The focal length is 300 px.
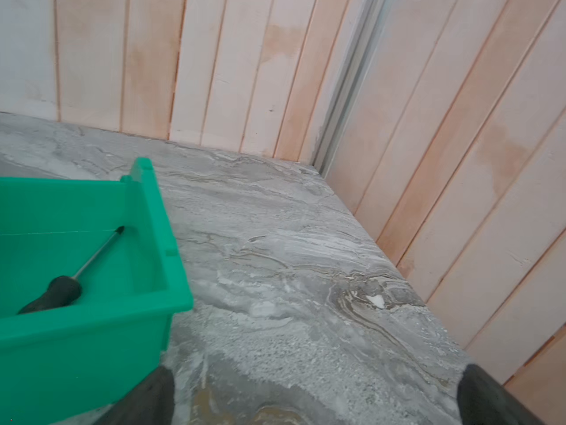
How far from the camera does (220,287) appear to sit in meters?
0.273

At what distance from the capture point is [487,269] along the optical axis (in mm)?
313

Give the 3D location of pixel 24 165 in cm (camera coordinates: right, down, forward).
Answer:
(-25.5, -4.3, 33.5)

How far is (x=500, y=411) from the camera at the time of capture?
6.8cm

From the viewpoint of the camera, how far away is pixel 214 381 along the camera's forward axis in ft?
0.678

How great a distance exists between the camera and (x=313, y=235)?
15.41 inches

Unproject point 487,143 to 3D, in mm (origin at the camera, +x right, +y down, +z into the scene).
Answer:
(240, -75, 319)

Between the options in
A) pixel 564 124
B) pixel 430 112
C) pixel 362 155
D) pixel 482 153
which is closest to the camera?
pixel 564 124

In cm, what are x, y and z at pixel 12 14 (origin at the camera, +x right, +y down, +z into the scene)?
(-31.1, -21.5, 39.3)

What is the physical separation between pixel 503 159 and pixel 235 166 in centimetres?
37.1

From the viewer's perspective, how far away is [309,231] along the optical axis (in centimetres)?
39.6

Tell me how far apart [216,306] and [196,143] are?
1.070 ft

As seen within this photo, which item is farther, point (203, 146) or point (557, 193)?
point (203, 146)

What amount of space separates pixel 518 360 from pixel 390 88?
38.2 cm

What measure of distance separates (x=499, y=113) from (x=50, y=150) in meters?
0.505

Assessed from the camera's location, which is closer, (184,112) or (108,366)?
(108,366)

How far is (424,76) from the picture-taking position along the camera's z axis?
402 millimetres

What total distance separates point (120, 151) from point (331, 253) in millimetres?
289

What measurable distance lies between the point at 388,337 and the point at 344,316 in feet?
0.151

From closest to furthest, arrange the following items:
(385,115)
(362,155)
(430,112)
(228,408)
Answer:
(228,408) → (430,112) → (385,115) → (362,155)

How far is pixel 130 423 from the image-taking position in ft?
0.258

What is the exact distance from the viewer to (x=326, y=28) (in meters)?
0.474
